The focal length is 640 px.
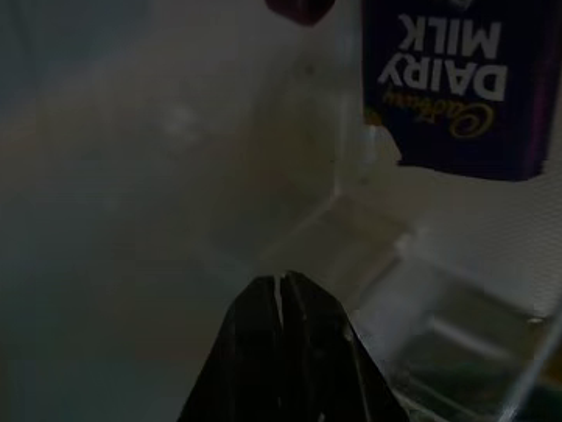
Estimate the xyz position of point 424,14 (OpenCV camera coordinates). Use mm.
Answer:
(42, -59, 195)

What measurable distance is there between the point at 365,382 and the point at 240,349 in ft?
0.05

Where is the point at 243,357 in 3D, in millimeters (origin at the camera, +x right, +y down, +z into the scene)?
(-5, 19, 81)

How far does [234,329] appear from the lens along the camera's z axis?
8.7cm

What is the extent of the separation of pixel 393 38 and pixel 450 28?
2.1 centimetres

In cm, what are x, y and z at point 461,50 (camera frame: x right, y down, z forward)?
(5.3, -4.7, 19.3)

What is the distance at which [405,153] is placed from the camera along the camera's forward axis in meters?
0.23

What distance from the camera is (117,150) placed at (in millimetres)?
210

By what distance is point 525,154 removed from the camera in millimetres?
198

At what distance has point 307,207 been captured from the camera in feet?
0.99

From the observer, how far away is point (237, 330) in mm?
86

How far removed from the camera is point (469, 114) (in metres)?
0.20

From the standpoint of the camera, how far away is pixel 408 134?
0.735 ft

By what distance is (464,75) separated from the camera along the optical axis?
0.20 meters
